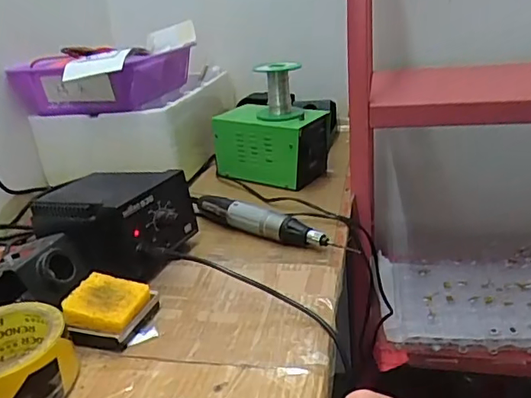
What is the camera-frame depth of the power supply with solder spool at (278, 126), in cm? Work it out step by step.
Edge pixels: (279, 62), (278, 188)
Real span across the line of sight: about 18.6 cm
Apparent span = sqrt((279 - 278)^2 + (188 - 62)^2) = 126 px
Focal length: about 520 px
Depth = focal length * real span / apparent span = 520 * 18.6 / 126 = 76.8 cm
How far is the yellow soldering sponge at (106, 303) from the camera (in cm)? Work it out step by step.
Edge pixels: (67, 296), (140, 311)
Real span across the line of sight: about 6.8 cm
Apparent span = sqrt((140 - 67)^2 + (311 - 296)^2) = 75 px
Depth = focal length * real span / apparent span = 520 * 6.8 / 75 = 47.1 cm
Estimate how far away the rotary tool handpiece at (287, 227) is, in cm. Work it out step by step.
Edge pixels: (193, 200), (360, 253)
Real span across the line of sight: about 21.0 cm
Apparent span = sqrt((360 - 193)^2 + (253 - 200)^2) = 175 px
Depth = focal length * real span / apparent span = 520 * 21.0 / 175 = 62.4 cm
